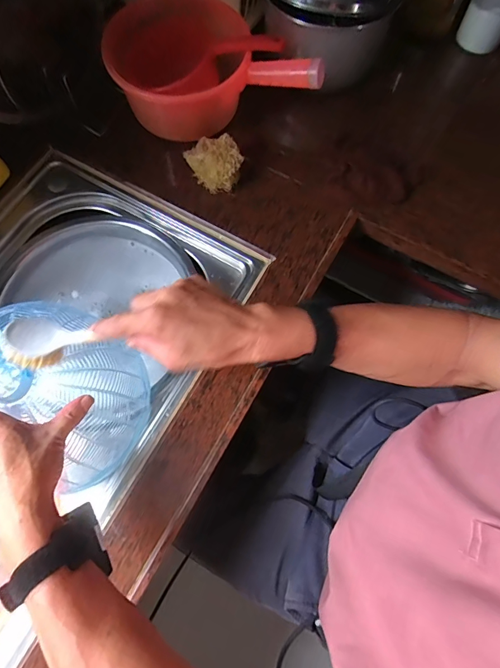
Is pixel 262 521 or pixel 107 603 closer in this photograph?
pixel 107 603

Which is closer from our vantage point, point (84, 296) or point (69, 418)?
point (69, 418)

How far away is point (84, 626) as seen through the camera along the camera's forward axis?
1.010ft

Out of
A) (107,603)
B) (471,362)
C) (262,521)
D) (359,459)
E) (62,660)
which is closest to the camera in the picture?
(62,660)

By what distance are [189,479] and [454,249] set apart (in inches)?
19.11

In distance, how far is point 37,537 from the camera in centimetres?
32.6

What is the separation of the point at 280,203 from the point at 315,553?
48.7cm

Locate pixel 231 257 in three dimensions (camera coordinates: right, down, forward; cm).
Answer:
(-3.0, -11.9, 60.1)

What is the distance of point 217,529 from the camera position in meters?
0.64

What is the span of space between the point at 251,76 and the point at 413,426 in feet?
1.71

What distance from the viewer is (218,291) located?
1.239 feet

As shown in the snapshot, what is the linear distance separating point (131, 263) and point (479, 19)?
711 millimetres

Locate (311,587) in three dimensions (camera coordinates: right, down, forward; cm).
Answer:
(7.5, 30.9, 51.3)

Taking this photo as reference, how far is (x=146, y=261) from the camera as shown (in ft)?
2.12

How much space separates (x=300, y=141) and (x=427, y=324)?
526 millimetres

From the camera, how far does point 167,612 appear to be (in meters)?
1.04

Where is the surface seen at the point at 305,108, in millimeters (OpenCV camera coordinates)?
(102, -417, 705)

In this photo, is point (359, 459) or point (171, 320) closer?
point (171, 320)

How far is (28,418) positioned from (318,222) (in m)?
0.46

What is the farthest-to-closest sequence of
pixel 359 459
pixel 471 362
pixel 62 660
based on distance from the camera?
pixel 359 459 > pixel 471 362 > pixel 62 660

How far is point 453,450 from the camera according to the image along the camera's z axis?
364 mm

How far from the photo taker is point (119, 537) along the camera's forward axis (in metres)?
0.47

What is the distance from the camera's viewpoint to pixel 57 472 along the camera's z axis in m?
0.38
